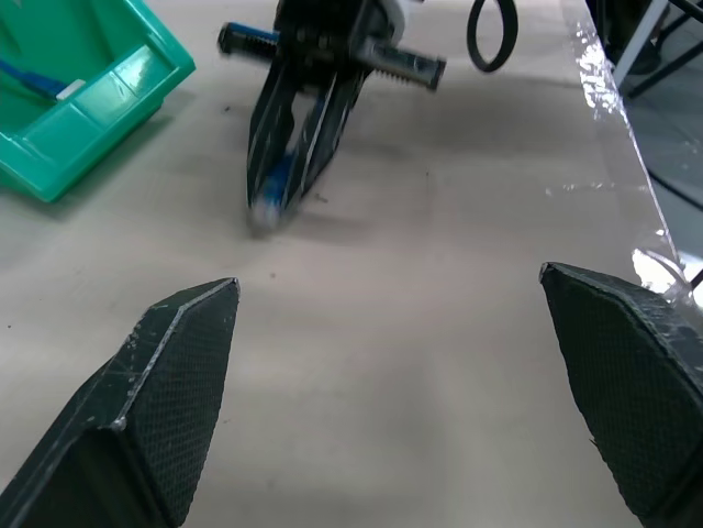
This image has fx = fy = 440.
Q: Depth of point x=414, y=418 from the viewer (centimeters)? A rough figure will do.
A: 15 cm or so.
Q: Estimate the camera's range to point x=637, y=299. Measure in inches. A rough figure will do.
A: Estimated at 3 in.
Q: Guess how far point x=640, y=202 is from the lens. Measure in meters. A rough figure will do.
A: Depth: 0.23 m.
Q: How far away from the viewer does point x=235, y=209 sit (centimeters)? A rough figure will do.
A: Around 21 cm.
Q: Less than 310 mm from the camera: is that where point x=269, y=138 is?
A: yes
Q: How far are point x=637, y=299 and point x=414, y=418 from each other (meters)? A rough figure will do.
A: Roughly 0.10 m in a straight line.
